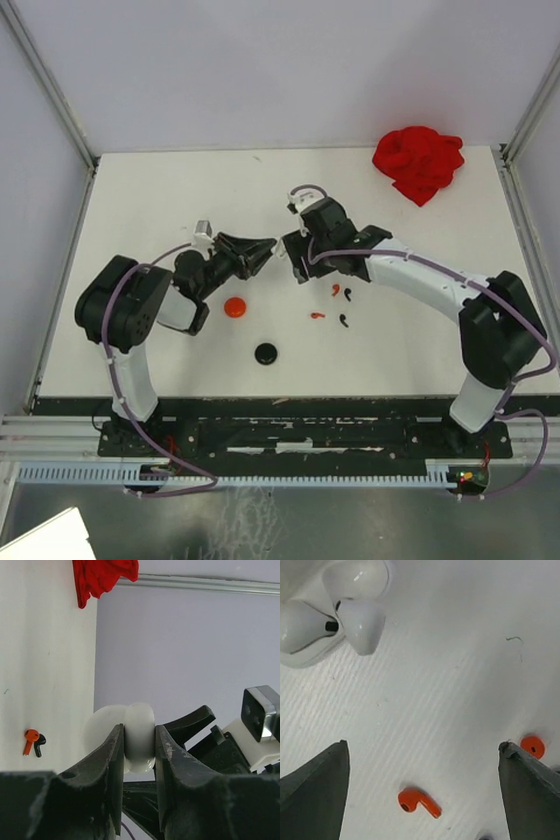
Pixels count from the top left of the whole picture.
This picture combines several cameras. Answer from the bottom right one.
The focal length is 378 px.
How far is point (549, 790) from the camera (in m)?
0.095
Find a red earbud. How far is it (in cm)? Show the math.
Position in the image: (410, 796)
Edge pixels: (398, 796), (440, 805)
Apparent size = √((440 - 398)² + (805 - 796)²) = 43 px
Actual size ≈ 3.0 cm
Distance from the camera = focal length × actual size / apparent size = 378 × 3.0 / 43 = 26.4 cm
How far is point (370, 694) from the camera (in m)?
0.250
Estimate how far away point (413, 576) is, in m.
0.234
